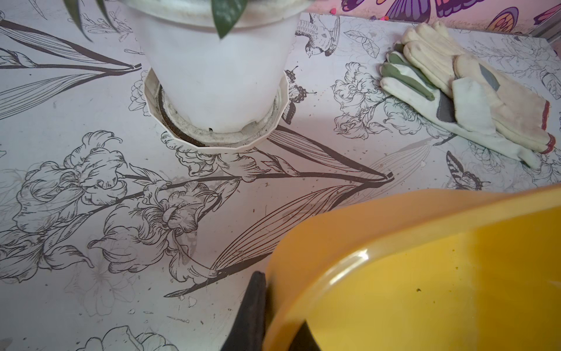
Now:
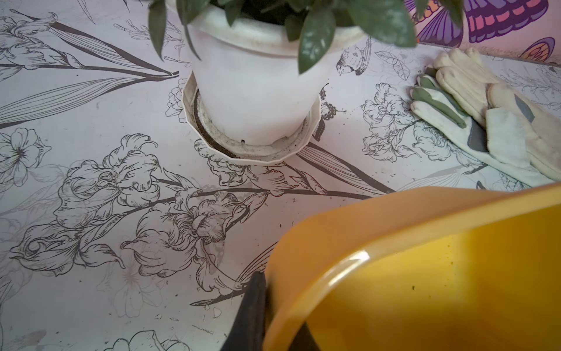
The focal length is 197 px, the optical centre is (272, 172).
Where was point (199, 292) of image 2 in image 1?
[173, 283]
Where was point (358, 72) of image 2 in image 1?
[327, 53]
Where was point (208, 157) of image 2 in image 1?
[176, 149]
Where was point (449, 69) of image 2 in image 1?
[416, 43]
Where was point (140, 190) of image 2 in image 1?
[106, 187]
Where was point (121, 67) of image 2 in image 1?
[79, 63]
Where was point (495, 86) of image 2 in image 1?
[461, 57]
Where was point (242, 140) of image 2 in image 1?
[210, 129]
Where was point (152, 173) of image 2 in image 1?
[117, 169]
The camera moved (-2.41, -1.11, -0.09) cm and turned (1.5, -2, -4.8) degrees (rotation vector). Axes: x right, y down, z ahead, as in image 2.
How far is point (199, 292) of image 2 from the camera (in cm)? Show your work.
Match in image 1: (173, 283)
Lens distortion: small, but non-square pixels can throw off triangulation
Depth ~ 17.6 cm
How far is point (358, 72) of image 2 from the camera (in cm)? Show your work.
Match in image 1: (327, 53)
Lens distortion: small, but non-square pixels can throw off triangulation
Depth ~ 30.8 cm
